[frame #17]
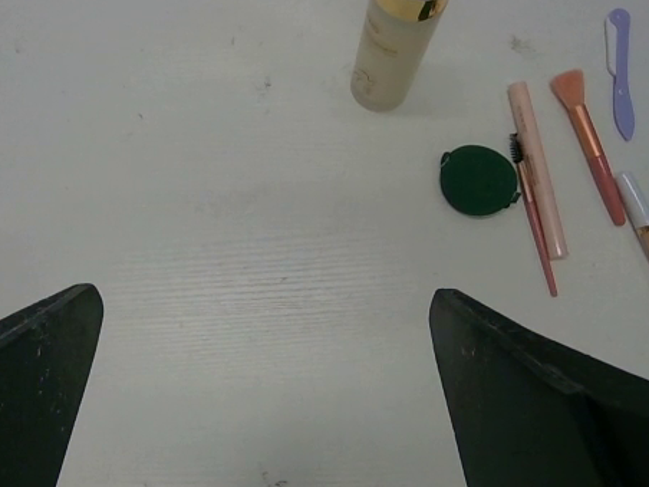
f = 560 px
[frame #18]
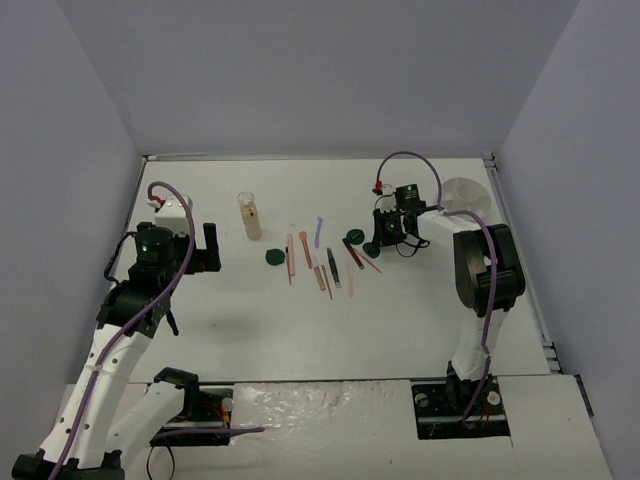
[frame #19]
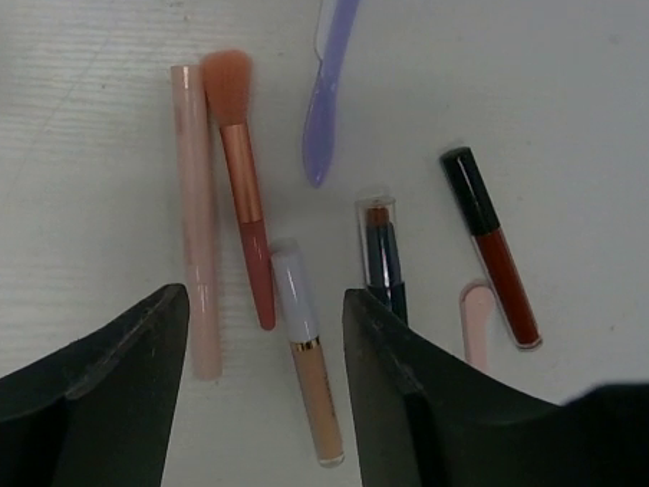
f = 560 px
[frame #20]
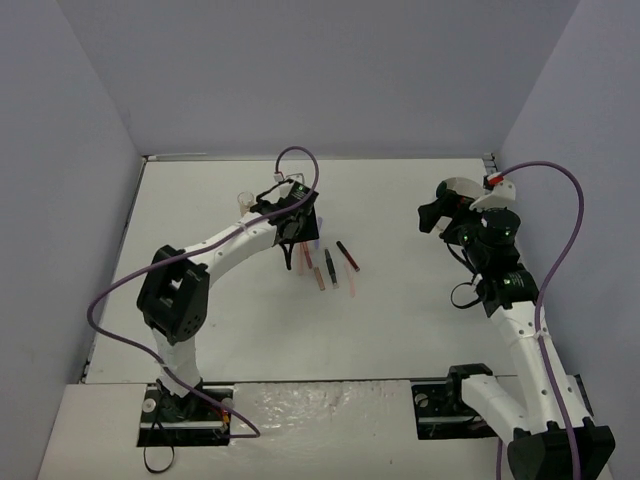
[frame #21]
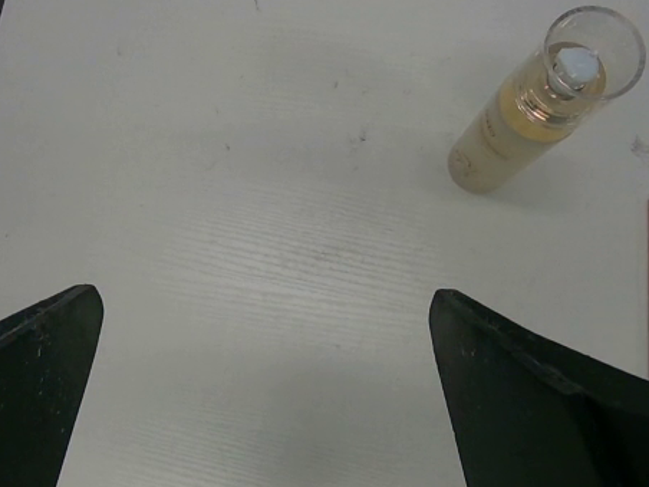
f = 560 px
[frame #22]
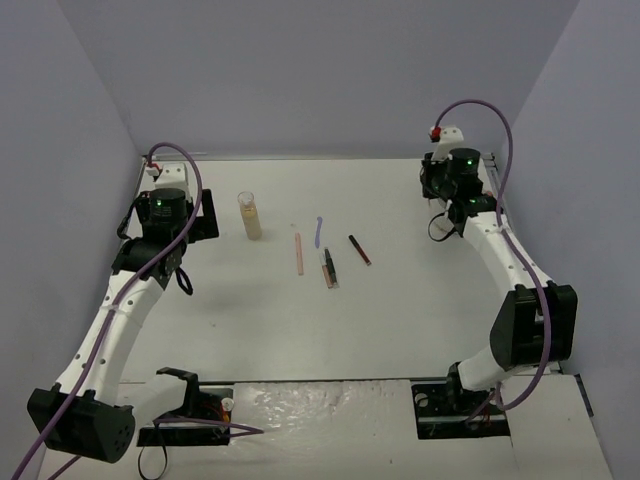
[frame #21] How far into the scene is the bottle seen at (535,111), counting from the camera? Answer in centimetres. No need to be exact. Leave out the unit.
26
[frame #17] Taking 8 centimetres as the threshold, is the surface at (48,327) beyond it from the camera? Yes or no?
Yes.
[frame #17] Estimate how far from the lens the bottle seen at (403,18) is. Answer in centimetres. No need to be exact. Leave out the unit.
30
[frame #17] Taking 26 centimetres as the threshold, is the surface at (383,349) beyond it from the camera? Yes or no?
Yes.
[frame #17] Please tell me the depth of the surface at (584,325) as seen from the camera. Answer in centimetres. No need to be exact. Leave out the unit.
38
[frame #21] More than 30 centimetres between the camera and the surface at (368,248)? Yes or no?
Yes.
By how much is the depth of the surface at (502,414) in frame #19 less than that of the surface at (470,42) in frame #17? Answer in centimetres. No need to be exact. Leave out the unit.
36
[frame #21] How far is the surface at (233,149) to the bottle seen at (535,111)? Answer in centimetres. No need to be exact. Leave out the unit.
21
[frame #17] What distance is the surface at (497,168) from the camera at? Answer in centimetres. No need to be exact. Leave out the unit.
40
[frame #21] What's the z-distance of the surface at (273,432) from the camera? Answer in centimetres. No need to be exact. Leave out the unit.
36
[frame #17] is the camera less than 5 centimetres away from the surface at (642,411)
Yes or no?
No.
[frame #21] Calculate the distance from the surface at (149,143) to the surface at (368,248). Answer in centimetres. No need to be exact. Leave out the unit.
17
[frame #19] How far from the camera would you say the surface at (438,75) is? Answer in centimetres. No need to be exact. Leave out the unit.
24
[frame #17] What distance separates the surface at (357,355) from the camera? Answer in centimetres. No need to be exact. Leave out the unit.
37
